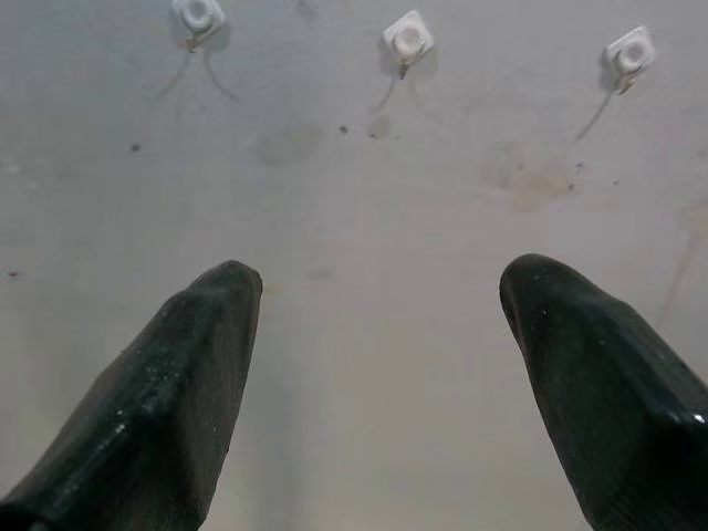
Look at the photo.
1. Give me the depth of the spot at pixel (401,191).
The spot at pixel (401,191) is at a depth of 531 millimeters.
2. Give me the depth of the spot at pixel (409,311).
The spot at pixel (409,311) is at a depth of 589 millimeters.
3. Give me the depth of the spot at pixel (678,39).
The spot at pixel (678,39) is at a depth of 466 millimeters.
4. Give me the depth of the spot at pixel (195,83).
The spot at pixel (195,83) is at a depth of 479 millimeters.
5. Give me the depth of the spot at pixel (430,95).
The spot at pixel (430,95) is at a depth of 489 millimeters.
6. Give me the depth of the spot at pixel (313,258).
The spot at pixel (313,258) is at a depth of 561 millimeters.
